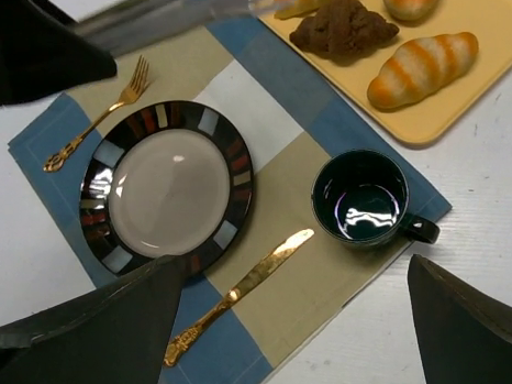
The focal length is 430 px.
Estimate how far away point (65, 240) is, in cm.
54.4
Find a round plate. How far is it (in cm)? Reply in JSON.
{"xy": [166, 189], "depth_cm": 51.9}
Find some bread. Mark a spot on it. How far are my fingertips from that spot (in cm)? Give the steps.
Where the fingertips would meet: pixel (294, 267), depth ~ 14.9 cm
Bread: pixel (425, 64), depth ~ 45.6 cm
Ahead = object depth - fingertip depth = 45.6 - 14.9 = 30.7 cm
Right of the fingertips ~ 12.7 cm
Down from the fingertips ~ -18.1 cm
Distance = sqrt(ahead**2 + right**2 + down**2) = sqrt(30.7**2 + 12.7**2 + (-18.1)**2) = 37.8 cm
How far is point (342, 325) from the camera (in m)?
0.45
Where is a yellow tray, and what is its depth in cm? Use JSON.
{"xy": [481, 3], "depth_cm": 49.3}
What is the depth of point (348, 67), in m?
0.51
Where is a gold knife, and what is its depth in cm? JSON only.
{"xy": [181, 343], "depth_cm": 48.1}
